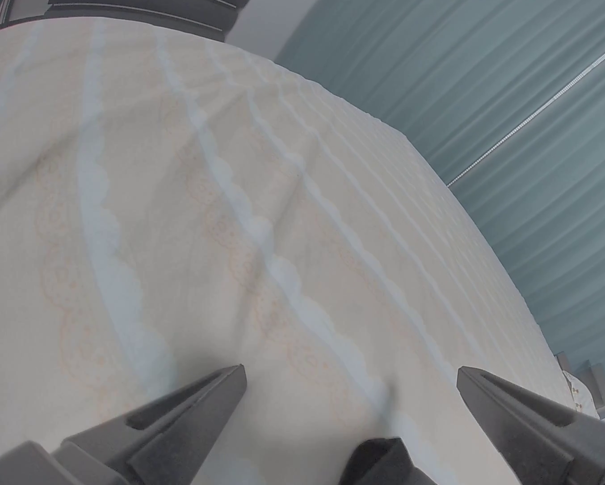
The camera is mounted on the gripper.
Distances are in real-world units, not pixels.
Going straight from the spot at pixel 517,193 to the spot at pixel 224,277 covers 134.2 cm.
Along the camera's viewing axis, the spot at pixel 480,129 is 90.0 cm out.
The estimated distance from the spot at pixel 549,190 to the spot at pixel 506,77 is 62.8 cm.
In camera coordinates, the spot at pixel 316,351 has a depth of 10.9 cm.
